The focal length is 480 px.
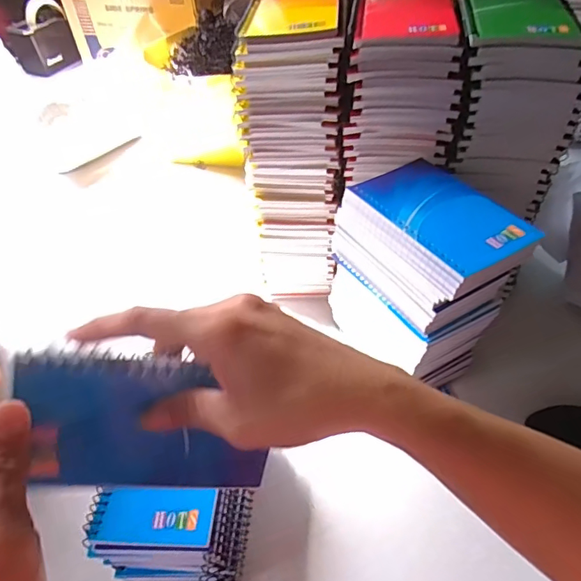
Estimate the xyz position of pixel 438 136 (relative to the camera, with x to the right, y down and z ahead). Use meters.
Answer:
(0.128, -0.133, 0.417)

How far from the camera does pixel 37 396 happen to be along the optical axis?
9.03 inches

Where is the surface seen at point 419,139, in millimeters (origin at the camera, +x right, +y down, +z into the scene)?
(113, -132, 422)

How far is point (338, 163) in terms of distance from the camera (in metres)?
0.46

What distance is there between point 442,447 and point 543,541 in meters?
0.07

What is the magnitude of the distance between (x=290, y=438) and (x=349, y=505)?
0.742 ft

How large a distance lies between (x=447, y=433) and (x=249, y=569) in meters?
0.25

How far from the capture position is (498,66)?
372 mm

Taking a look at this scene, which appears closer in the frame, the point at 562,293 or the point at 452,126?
the point at 452,126

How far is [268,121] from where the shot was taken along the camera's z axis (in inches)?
17.56

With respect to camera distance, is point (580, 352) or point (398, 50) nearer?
point (398, 50)

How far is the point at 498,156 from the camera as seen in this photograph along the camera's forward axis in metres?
0.42

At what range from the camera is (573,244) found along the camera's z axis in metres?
0.52

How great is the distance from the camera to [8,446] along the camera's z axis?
0.668ft

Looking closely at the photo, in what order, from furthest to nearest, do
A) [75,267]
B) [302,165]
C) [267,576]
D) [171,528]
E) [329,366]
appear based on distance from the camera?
[75,267], [302,165], [267,576], [171,528], [329,366]

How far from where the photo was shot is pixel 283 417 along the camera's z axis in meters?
0.21

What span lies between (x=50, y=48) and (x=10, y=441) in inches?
42.98

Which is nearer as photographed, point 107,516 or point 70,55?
point 107,516

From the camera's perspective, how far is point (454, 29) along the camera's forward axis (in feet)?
1.24

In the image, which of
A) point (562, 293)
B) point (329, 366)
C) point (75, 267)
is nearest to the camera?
point (329, 366)

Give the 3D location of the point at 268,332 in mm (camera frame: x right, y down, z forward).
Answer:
(-10, 19, 218)

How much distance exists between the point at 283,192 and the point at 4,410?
339mm

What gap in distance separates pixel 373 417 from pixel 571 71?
1.053ft
